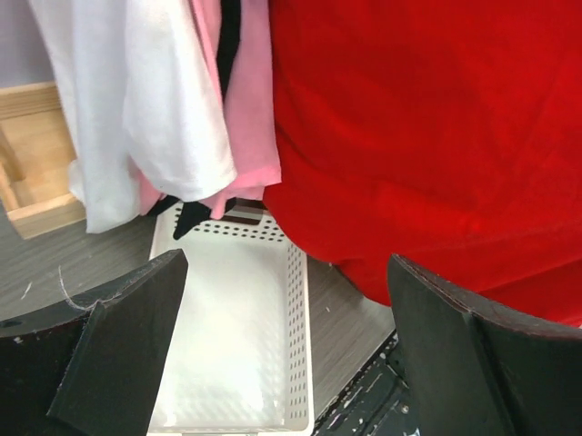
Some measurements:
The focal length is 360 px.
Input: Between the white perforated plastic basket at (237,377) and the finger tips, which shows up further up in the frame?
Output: The finger tips
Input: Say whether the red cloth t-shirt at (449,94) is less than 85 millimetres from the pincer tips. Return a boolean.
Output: False
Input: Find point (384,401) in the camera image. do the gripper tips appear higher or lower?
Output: Higher
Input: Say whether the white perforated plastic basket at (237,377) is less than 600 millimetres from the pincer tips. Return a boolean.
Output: True
